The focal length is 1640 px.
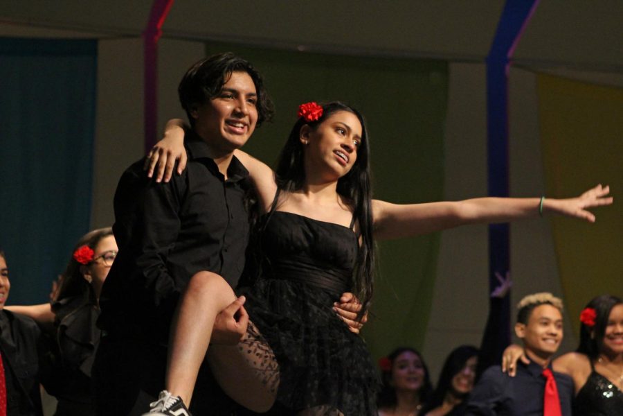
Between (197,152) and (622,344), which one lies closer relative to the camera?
(197,152)

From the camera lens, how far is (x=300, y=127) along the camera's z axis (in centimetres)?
631

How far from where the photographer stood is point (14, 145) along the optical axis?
37.7 ft

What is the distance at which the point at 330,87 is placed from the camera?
12.6 m

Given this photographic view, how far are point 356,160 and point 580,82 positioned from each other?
7.49 meters

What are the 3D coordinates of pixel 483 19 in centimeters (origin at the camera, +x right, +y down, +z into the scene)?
(135, -147, 1287)

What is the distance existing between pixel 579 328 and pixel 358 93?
251 centimetres

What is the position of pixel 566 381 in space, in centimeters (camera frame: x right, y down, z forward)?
(143, 97, 918)

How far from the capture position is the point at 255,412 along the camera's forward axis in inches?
213

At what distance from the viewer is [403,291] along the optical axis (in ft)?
40.7

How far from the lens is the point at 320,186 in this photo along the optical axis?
6.06 metres

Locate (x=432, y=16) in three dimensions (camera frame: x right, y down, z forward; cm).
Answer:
(96, -151, 1295)

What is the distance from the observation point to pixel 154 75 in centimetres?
1217

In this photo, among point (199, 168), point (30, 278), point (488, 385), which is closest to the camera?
point (199, 168)

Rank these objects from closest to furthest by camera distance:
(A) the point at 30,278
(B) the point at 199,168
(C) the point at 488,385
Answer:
(B) the point at 199,168 < (C) the point at 488,385 < (A) the point at 30,278

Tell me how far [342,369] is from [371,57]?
7662 mm

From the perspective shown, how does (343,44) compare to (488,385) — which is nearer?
(488,385)

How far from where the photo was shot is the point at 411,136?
12.6m

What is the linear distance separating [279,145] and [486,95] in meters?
2.37

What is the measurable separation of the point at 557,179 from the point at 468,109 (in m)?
1.22

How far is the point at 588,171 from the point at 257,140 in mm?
2779

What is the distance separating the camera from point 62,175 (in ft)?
38.3

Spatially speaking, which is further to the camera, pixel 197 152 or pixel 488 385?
pixel 488 385
